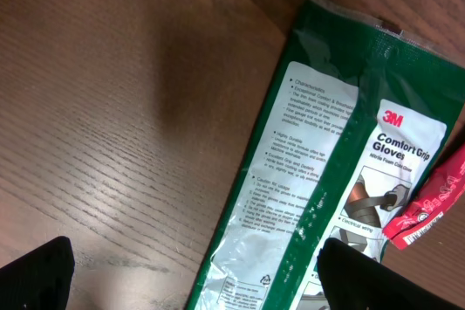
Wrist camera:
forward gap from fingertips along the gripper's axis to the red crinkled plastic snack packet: 10cm
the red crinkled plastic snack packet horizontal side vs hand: right
